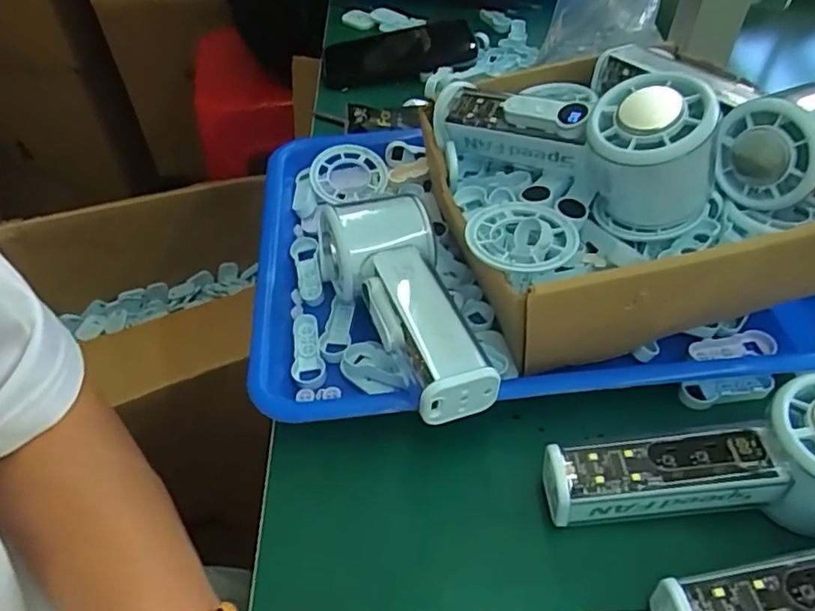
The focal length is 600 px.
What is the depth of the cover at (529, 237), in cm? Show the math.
Opposite edges: (465, 237), (580, 237)
Physical span ≈ 6.1 cm
Span in the image = 580 - 465 = 115 px
Distance from the camera = focal length × physical span / span in the image = 600 × 6.1 / 115 = 31.8 cm
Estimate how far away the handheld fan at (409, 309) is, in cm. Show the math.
Opposite edges: (353, 203), (451, 422)
Physical span ≈ 13.6 cm
Span in the image = √((451 - 353)² + (422 - 203)²) = 240 px
Distance from the camera = focal length × physical span / span in the image = 600 × 13.6 / 240 = 34.0 cm
